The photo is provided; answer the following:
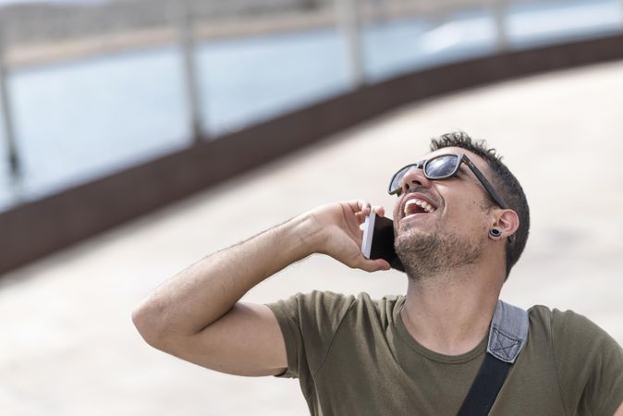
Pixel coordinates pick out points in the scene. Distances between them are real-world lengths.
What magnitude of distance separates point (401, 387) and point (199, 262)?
65 centimetres

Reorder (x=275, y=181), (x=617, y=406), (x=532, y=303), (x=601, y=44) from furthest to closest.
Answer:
1. (x=601, y=44)
2. (x=275, y=181)
3. (x=532, y=303)
4. (x=617, y=406)

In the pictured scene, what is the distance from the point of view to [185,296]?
3.95m

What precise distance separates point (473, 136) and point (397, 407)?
12027mm

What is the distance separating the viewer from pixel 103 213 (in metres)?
13.6

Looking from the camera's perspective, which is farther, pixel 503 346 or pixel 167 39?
pixel 167 39

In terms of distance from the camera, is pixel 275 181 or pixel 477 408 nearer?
pixel 477 408

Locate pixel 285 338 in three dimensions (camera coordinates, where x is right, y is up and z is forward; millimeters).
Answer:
(-60, -299, 3940)

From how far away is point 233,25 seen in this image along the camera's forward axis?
1803 cm

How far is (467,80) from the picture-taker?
19.5m

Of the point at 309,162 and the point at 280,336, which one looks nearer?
the point at 280,336

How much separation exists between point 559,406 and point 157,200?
10.7 meters

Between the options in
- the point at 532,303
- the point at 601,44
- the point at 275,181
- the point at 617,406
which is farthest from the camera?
the point at 601,44

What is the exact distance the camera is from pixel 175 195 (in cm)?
1442

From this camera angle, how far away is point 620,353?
12.1 feet

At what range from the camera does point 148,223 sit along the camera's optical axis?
45.0ft

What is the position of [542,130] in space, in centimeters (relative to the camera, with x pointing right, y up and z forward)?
(210, 70, 1570)

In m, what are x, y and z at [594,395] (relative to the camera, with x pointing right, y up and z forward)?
(0.60, -0.40, 3.68)

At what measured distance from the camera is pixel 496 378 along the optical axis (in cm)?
365

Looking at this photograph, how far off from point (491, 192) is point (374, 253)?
34 centimetres

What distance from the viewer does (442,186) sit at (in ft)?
13.0

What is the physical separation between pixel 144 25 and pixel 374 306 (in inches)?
449

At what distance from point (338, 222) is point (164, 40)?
11.0 m
